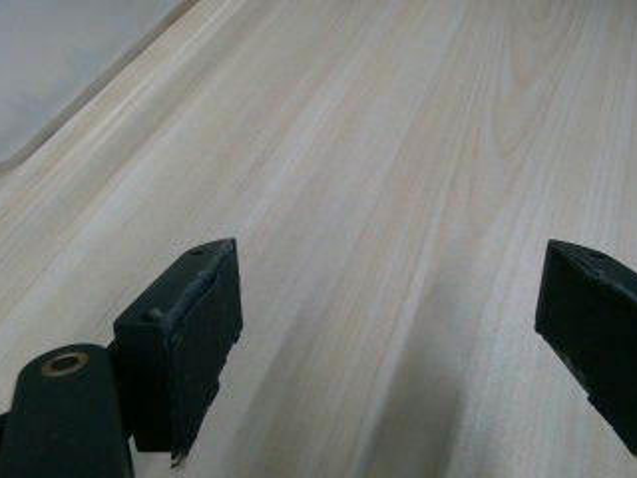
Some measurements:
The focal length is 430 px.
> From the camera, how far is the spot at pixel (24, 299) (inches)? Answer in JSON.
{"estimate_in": 5.3}
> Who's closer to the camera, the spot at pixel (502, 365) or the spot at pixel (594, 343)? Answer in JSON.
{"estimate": "spot at pixel (594, 343)"}
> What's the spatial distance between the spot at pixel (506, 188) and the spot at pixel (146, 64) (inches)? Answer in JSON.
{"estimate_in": 6.0}
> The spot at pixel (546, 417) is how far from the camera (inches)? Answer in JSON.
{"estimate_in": 4.8}
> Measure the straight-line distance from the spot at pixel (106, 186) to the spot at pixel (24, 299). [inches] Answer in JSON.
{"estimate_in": 1.7}
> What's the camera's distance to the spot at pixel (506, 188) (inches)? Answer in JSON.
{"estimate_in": 6.3}
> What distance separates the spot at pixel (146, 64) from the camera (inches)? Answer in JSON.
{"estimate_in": 7.2}
